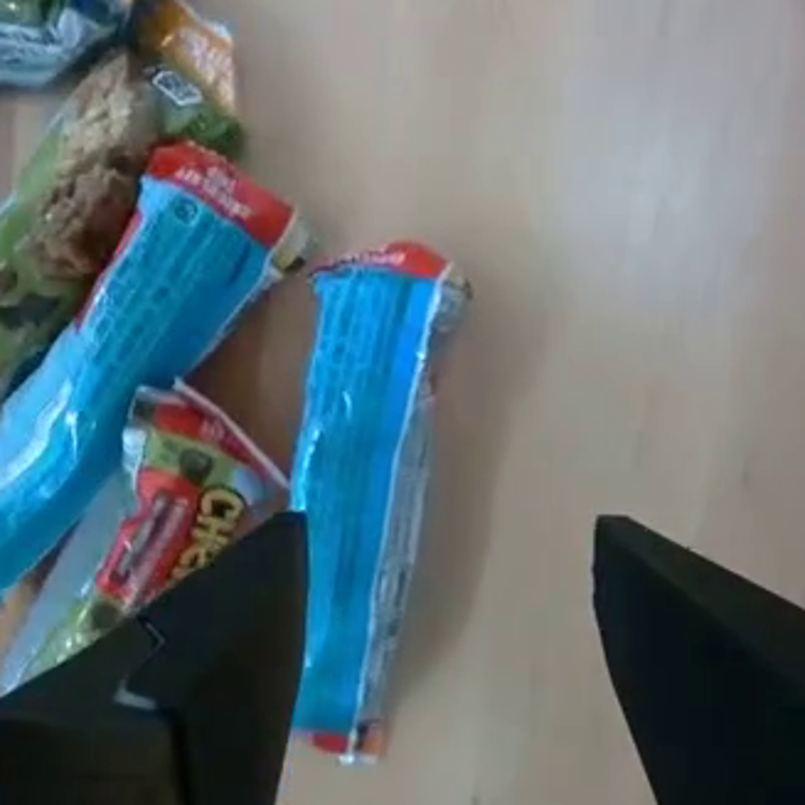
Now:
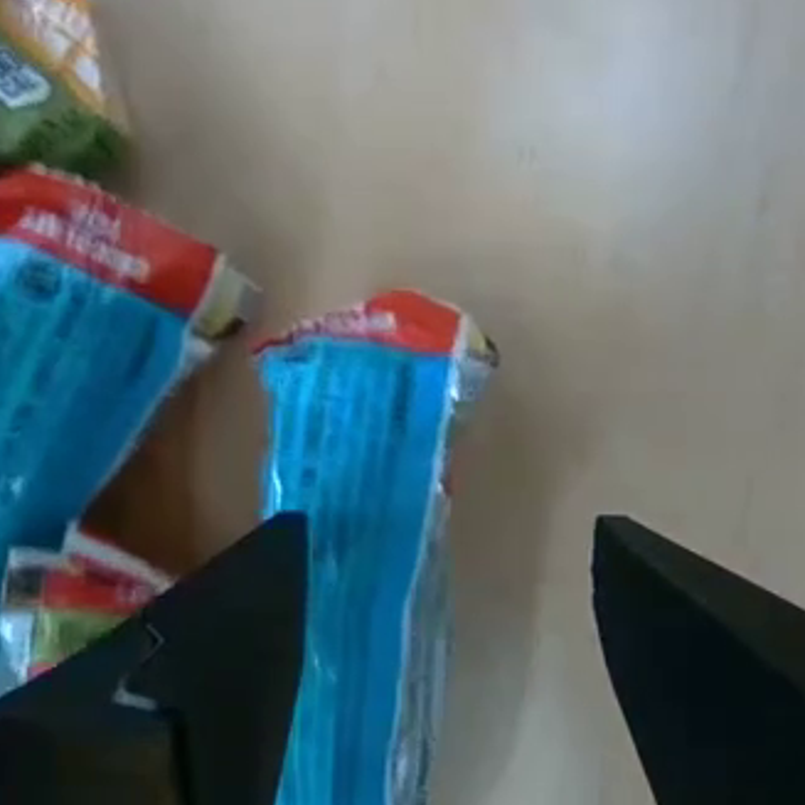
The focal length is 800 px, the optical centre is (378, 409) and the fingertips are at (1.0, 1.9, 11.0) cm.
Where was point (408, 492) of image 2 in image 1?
[403, 362]
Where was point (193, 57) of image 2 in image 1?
[291, 87]
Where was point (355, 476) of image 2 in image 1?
[369, 348]
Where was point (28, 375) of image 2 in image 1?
[168, 268]
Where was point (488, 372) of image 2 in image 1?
[464, 300]
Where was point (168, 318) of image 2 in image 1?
[258, 247]
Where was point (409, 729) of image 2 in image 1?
[391, 556]
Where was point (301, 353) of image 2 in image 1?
[341, 273]
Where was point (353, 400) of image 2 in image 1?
[372, 300]
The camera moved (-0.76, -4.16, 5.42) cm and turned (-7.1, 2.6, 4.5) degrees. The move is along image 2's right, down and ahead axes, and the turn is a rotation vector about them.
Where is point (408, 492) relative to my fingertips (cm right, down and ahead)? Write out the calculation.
Same point in image 1: (403, 362)
Lens distortion: small
With the camera's turn undone = (403, 362) rotated by (7.1, -2.6, -4.5) degrees = (359, 261)
Parallax in y = 261 − 492 = -231 px
Pixels from centre = 261 − 409 = -148 px
Depth = (focal length × move down − pixels from centre × move ahead) ÷ parallax = (800 × (-4.16) − (-148) × 5.42) ÷ (-231) = (-3328 − (-802.16)) ÷ (-231) = -2525.84 ÷ (-231) = 10.9 cm
Right of the camera = (x − centre x) × depth ÷ focal length = (408 − 378) × 10.9 ÷ 800 = 0.4 cm
Down from the camera = (y − centre y) × depth ÷ focal length = (492 − 409) × 10.9 ÷ 800 = 1.1 cm
Offset = (right, down, depth) − fingertips = (0.4, 1.1, 10.9) − (1.0, 1.9, 11.0) = (-0.6, -0.8, -0.1) cm
Between the fingers? yes
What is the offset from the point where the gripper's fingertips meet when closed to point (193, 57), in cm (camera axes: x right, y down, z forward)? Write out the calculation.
Same point in image 1: (291, 87)
Lens distortion: small
With the camera's turn undone = (291, 87) rotated by (7.1, -2.6, -4.5) degrees = (217, -28)
Parallax in y = -28 − 57 = -85 px
Pixels from centre = -28 − 409 = -437 px
Depth = (focal length × move down − pixels from centre × move ahead) ÷ parallax = (800 × (-4.16) − (-437) × 5.42) ÷ (-85) = (-3328 − (-2368.54)) ÷ (-85) = -959.46 ÷ (-85) = 11.3 cm
Right of the camera = (x − centre x) × depth ÷ focal length = (193 − 378) × 11.3 ÷ 800 = -2.6 cm
Down from the camera = (y − centre y) × depth ÷ focal length = (57 − 409) × 11.3 ÷ 800 = -5.0 cm
Offset = (right, down, depth) − fingertips = (-2.6, -5.0, 11.3) − (1.0, 1.9, 11.0) = (-3.6, -6.9, 0.3) cm
Between the fingers? no
